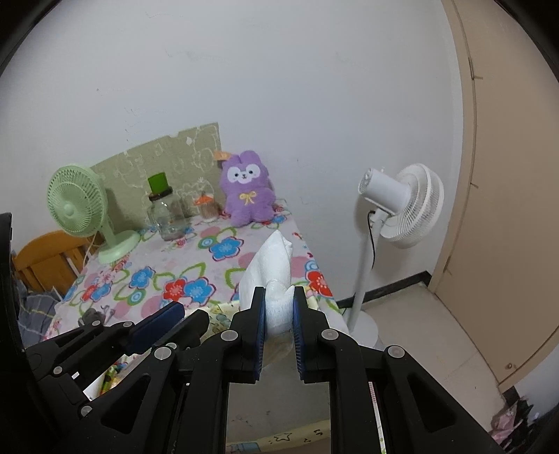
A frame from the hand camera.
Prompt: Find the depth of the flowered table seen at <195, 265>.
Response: 44.7 cm

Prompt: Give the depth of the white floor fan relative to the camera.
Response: 57.4 cm

